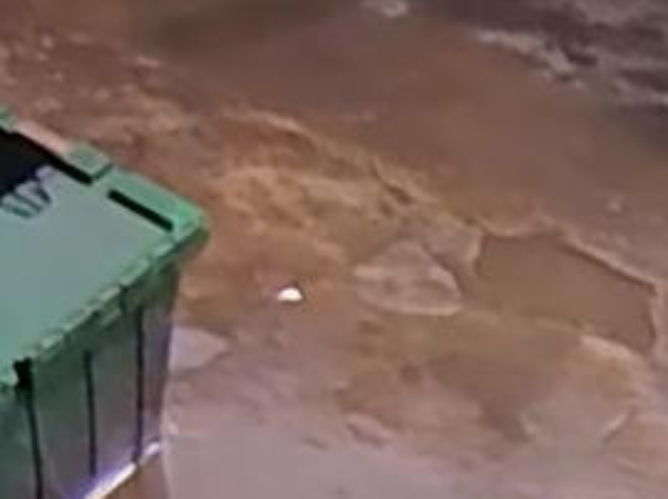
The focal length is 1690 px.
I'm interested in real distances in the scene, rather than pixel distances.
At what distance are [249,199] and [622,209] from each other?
0.542m

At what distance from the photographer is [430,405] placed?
2.130m

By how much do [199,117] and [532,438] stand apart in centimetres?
77.3

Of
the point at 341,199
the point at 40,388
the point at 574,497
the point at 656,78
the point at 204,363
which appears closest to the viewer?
the point at 40,388

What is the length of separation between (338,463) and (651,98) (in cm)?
97.3

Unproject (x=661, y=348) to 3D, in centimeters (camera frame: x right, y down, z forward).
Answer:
(43.2, 13.1, 226.7)

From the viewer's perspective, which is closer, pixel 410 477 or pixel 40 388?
pixel 40 388

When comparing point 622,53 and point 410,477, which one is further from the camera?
point 622,53

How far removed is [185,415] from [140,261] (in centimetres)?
43.3

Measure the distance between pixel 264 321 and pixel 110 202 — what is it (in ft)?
1.740

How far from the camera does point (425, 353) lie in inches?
86.53

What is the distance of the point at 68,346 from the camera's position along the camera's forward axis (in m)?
1.665

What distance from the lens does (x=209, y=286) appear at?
2.354m

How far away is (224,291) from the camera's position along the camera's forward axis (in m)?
2.356

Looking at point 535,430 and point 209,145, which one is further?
point 209,145

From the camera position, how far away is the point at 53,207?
6.128 feet

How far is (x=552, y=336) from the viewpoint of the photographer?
225.3 centimetres

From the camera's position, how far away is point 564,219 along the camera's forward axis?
8.100 feet

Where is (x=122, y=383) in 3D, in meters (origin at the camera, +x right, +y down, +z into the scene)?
(-0.227, 0.144, 1.810)

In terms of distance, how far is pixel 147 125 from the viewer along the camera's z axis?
101.16 inches

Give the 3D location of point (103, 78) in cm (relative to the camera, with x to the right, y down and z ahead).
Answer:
(-36.4, -27.0, 264.5)

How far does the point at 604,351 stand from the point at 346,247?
0.408 metres

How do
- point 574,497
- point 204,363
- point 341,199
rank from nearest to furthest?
point 574,497
point 204,363
point 341,199
